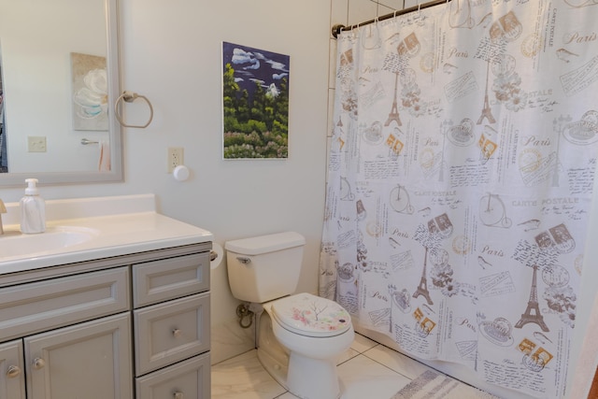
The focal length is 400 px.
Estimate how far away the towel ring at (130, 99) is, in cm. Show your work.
Opposite edges: (114, 110), (153, 110)
Real size ≈ 16.2 cm
Size in the image = 153 - 114 = 39 px
Distance = focal length * real size / size in the image = 400 * 16.2 / 39 = 166.2 cm
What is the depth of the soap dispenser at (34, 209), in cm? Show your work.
Opposite edges: (31, 178), (33, 233)
Real size ≈ 18.9 cm
Size in the image = sqrt((33 - 31)^2 + (233 - 178)^2) = 55 px
Distance = focal length * real size / size in the image = 400 * 18.9 / 55 = 137.5 cm
